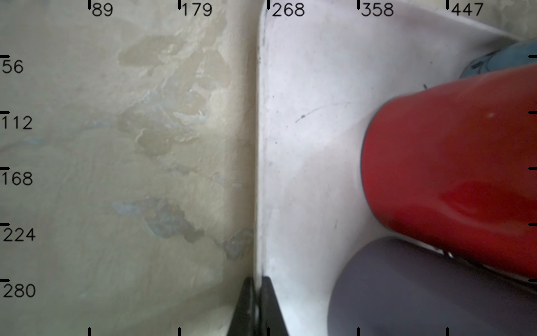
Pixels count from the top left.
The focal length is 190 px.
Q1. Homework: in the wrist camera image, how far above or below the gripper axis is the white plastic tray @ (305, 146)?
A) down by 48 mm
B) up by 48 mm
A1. B

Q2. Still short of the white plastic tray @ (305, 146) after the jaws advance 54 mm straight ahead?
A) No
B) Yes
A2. A

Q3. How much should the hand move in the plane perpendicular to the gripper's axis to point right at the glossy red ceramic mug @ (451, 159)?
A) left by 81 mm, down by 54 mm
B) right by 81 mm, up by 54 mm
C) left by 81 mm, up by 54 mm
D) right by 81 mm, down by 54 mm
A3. B

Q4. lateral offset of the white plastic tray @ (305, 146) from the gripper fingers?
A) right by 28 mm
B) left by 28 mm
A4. A

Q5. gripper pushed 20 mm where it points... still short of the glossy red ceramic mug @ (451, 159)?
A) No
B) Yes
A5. A

